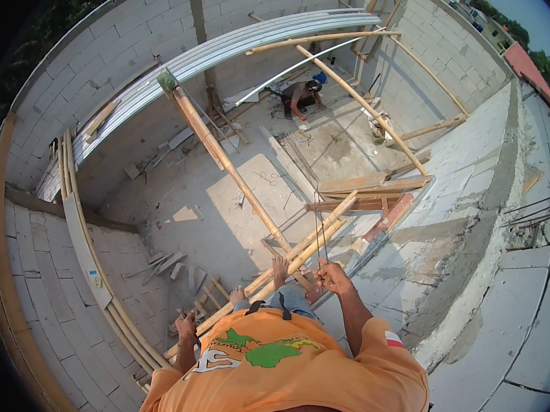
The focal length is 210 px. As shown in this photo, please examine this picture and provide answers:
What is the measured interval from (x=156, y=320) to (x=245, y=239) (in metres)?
1.72

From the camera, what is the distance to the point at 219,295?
2876mm

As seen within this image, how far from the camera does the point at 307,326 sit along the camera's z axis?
448 mm

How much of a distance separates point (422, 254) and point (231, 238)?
2644 millimetres

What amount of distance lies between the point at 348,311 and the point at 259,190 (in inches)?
118.98

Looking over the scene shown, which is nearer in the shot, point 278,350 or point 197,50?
point 278,350

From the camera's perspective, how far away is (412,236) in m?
0.90

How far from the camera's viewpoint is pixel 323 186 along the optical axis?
3.31 metres

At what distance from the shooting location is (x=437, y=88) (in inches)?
90.97

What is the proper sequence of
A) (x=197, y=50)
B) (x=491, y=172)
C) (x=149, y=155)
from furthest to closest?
(x=149, y=155)
(x=197, y=50)
(x=491, y=172)

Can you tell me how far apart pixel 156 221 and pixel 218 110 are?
7.064 ft

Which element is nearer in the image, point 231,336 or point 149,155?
point 231,336

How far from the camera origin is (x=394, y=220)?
3.739 ft

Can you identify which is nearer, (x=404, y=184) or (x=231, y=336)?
(x=231, y=336)

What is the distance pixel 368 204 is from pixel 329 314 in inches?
39.07

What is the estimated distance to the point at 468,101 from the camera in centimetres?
200.2

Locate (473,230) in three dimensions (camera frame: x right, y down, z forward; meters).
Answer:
(0.660, 0.084, 0.465)

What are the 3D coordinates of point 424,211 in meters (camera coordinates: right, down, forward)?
(0.856, 0.032, 0.997)

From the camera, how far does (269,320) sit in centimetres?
41.3

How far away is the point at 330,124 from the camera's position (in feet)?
11.68

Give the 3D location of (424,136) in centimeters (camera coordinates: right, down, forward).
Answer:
(291.2, -138.7, 321.1)

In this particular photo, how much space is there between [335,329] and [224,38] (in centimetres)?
285.6

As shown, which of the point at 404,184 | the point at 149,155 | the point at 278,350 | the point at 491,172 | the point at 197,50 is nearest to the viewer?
the point at 278,350
